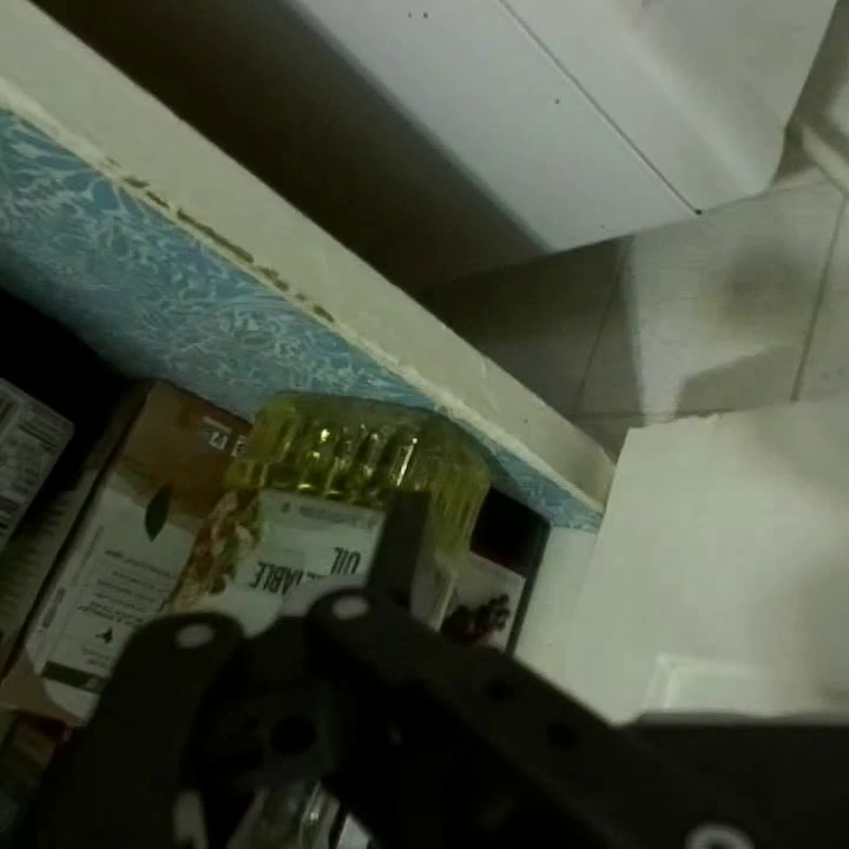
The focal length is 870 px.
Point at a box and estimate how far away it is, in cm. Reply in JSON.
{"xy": [90, 567], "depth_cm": 32.5}
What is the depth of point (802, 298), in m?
0.336
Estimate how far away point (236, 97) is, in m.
0.326
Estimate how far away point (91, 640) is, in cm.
32.3
